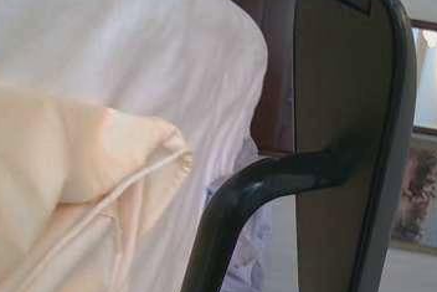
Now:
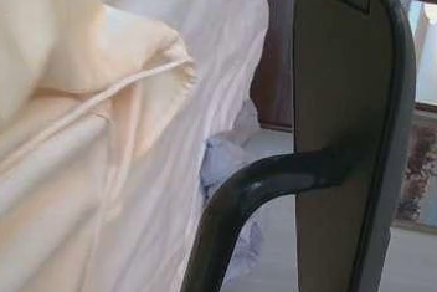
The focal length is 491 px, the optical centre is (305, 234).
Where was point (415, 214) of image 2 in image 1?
[417, 236]
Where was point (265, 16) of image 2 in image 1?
[263, 57]
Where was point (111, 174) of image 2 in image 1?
[116, 263]
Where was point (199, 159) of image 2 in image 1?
[200, 207]
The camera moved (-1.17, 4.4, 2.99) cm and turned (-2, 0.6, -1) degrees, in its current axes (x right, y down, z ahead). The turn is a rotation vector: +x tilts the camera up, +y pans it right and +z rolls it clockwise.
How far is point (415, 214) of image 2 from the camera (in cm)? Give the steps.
Same point in image 1: (417, 236)
Lens distortion: small
Corrected for the turn = (417, 236) rotated by (2, -0.6, 1) degrees = (412, 221)
Disparity in y = 221 − 214 = 7 px, too small to triangulate
Depth by eye ≈ 352.4 cm
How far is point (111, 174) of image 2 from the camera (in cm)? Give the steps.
Same point in image 1: (116, 263)
Lens distortion: small
Corrected for the turn = (116, 263) rotated by (2, -0.6, 1) degrees = (110, 243)
Disparity in y = 243 − 174 = 69 px
Pixels from centre = 243 − 234 = 9 px
Depth = (focal length × move down − pixels from centre × move ahead) ÷ disparity = (491 × 4.4 − 9 × 2.99) ÷ 69 = (2160.4 − 26.91) ÷ 69 = 2133.49 ÷ 69 = 30.9 cm
